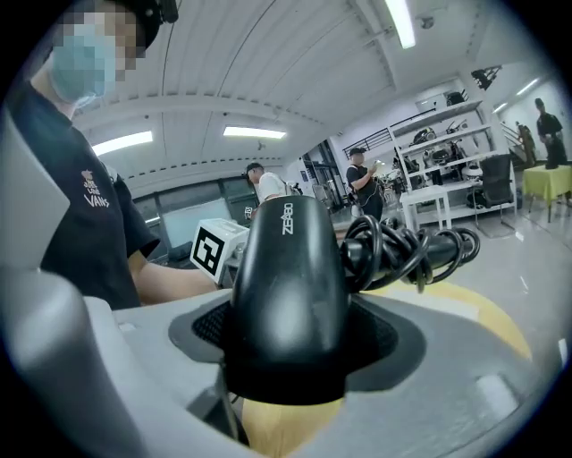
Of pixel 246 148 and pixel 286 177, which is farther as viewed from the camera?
pixel 286 177

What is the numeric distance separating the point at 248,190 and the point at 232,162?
1.014m

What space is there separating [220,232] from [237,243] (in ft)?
0.095

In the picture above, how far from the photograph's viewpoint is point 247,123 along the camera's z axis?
223.5 centimetres

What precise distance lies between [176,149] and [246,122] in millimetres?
1485

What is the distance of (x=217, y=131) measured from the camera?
6.967ft

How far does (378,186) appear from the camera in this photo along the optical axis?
5.677ft

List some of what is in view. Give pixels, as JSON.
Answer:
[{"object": "cord", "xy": [411, 246]}]

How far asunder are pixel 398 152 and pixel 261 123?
2.664m

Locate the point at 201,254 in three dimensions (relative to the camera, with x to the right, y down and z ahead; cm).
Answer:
(-12.5, 4.2, 17.3)

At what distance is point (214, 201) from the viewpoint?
11.757ft

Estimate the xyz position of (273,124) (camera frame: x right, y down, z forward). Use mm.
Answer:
(-342, -2183, 2533)

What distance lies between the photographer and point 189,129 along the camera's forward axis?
1711 millimetres

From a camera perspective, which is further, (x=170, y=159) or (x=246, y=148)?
(x=246, y=148)

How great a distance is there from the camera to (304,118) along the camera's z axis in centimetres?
251.4

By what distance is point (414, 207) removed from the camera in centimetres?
192.3

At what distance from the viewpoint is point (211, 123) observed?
184.8 cm

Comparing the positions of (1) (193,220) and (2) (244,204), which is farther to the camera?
(2) (244,204)
